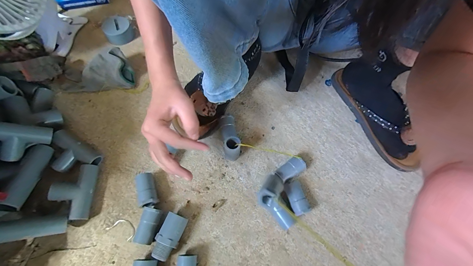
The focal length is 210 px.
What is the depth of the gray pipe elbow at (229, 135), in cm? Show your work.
Edge pixels: (226, 114), (234, 161)
Real size ≈ 8.8 cm
Size in the image = √((234 - 226)² + (161 - 114)²) = 48 px
Depth = focal length · real size / size in the image = 210 · 8.8 / 48 = 38.5 cm
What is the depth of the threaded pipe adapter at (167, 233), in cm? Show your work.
Edge pixels: (178, 215), (157, 260)
Real size ≈ 7.7 cm
Size in the image = √((178 - 157)² + (260 - 215)²) = 50 px
Depth = focal length · real size / size in the image = 210 · 7.7 / 50 = 32.3 cm
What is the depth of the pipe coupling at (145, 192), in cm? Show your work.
Edge pixels: (143, 172), (148, 204)
Real size ≈ 5.5 cm
Size in the image = √((148 - 143)² + (204 - 172)²) = 32 px
Depth = focal length · real size / size in the image = 210 · 5.5 / 32 = 36.1 cm
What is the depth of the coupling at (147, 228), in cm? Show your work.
Edge pixels: (153, 208), (141, 244)
Real size ≈ 6.0 cm
Size in the image = √((153 - 141)² + (244 - 208)²) = 38 px
Depth = focal length · real size / size in the image = 210 · 6.0 / 38 = 33.2 cm
